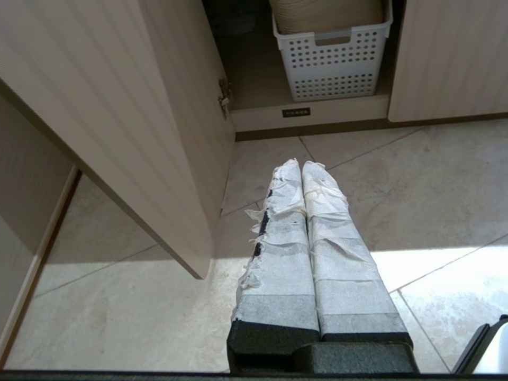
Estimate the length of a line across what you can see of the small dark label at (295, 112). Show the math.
Physical size: about 7.1 cm
Opposite edges: (282, 113), (310, 111)
Size in pixels = sqrt((310 - 282)^2 + (113 - 111)^2) = 28 px
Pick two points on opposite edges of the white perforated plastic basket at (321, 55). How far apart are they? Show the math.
Physical size: about 23.3 cm
Opposite edges: (283, 61), (384, 46)
Size in pixels = sqrt((384 - 283)^2 + (61 - 46)^2) = 102 px
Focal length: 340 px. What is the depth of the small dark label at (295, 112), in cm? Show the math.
Distance from the camera = focal length * physical size / size in pixels = 340 * 7.1 / 28 = 86.2 cm
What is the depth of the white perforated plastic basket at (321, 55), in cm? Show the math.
Distance from the camera = focal length * physical size / size in pixels = 340 * 23.3 / 102 = 77.7 cm
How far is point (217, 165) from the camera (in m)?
0.79
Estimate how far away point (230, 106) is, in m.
0.92
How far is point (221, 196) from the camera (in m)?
0.82
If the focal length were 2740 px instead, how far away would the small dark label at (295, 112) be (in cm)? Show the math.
Distance from the camera = focal length * physical size / size in pixels = 2740 * 7.1 / 28 = 694.8 cm
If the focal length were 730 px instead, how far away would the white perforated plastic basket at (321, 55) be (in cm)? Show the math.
Distance from the camera = focal length * physical size / size in pixels = 730 * 23.3 / 102 = 166.8 cm
